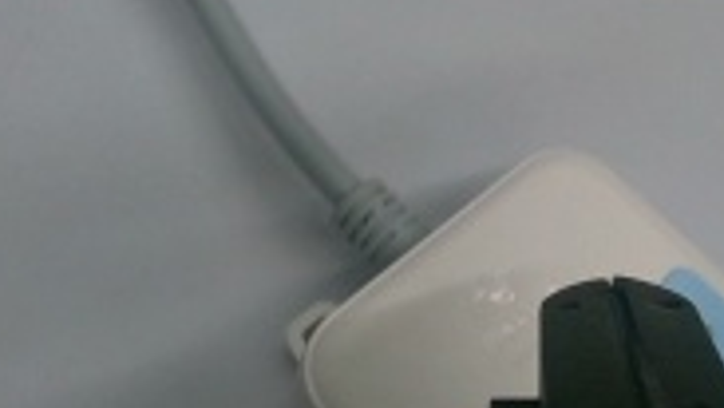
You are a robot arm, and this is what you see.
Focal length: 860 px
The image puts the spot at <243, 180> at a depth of 17.7cm.
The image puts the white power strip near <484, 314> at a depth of 13.6cm.
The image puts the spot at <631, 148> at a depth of 19.4cm.
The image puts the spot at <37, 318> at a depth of 16.0cm.
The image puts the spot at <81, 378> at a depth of 15.5cm.
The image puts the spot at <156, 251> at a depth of 16.8cm.
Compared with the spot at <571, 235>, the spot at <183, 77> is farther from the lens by 4.3cm.
